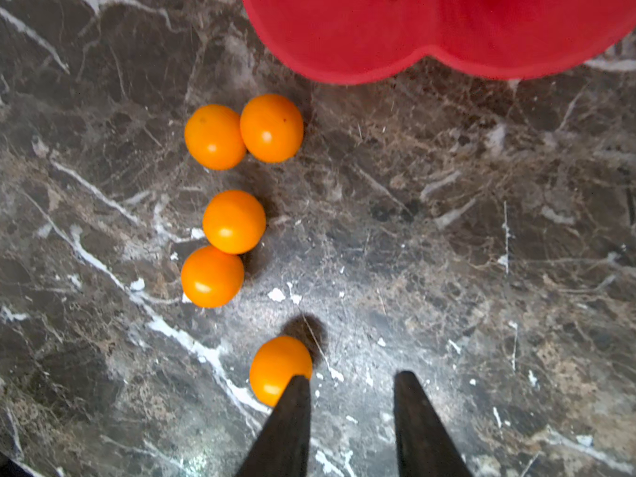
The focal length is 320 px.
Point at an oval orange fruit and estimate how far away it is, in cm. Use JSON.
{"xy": [210, 270], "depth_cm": 17.1}
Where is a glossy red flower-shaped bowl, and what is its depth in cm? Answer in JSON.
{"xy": [523, 28], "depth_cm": 12.6}
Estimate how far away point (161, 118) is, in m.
0.203
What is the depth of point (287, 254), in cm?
19.0
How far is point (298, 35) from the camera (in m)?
0.136
